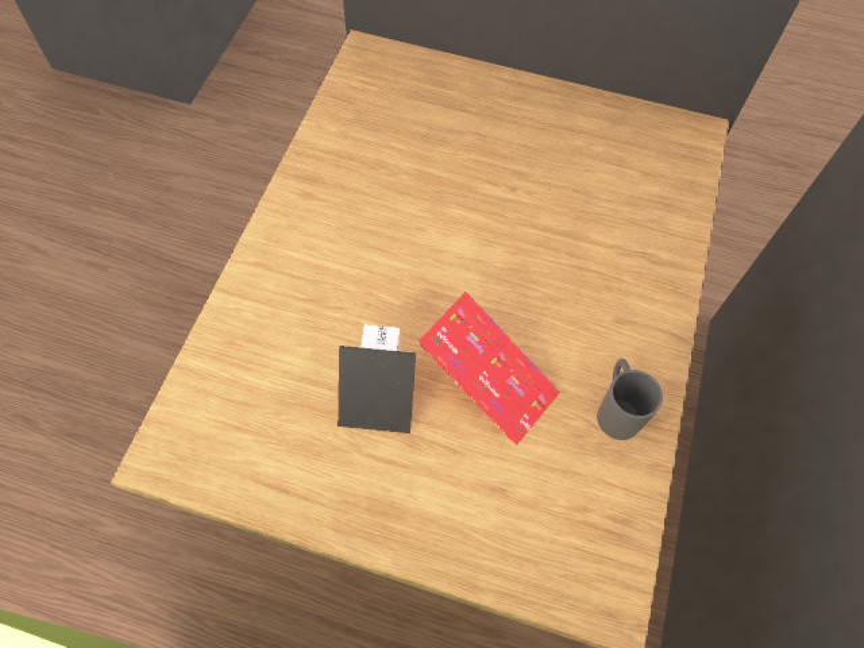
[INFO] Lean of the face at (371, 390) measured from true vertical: 34°
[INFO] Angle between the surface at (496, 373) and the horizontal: 26°
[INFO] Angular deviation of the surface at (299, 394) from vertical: 90°
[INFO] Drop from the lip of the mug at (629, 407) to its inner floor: 95 mm
